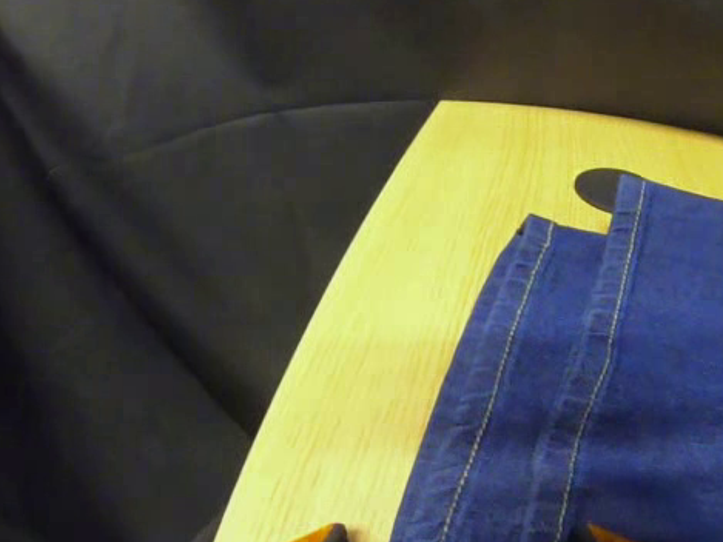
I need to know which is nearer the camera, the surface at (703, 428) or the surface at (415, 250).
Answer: Should be the surface at (703, 428).
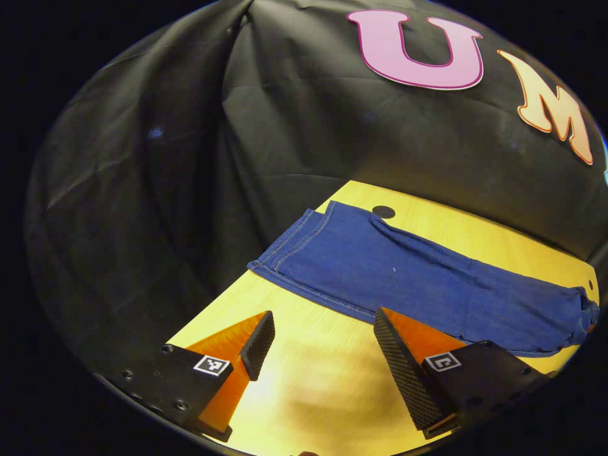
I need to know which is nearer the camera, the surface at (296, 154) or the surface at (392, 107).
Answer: Should be the surface at (392, 107).
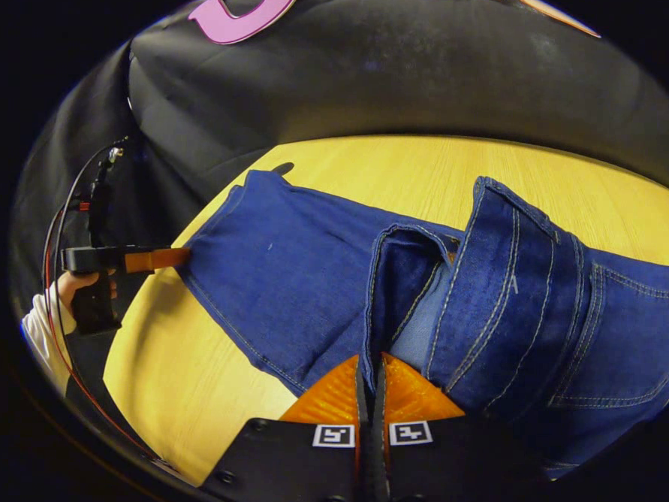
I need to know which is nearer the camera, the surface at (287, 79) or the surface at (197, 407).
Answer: Should be the surface at (197, 407).
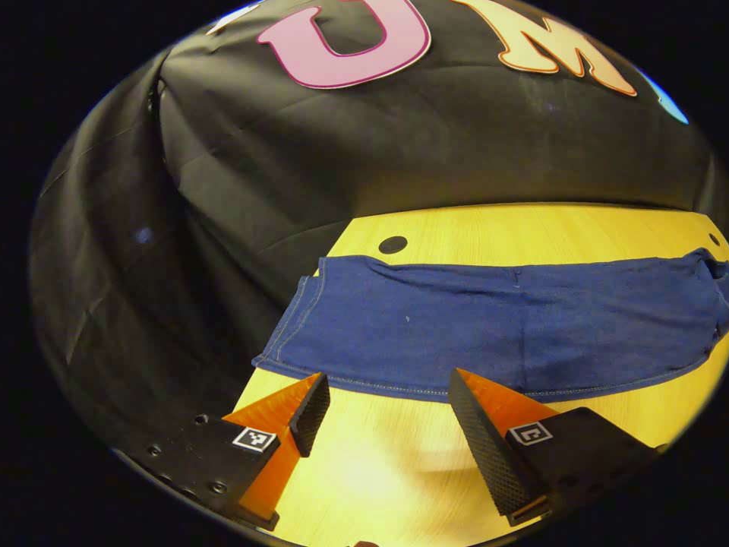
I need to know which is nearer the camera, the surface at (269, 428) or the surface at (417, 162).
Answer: Should be the surface at (269, 428).
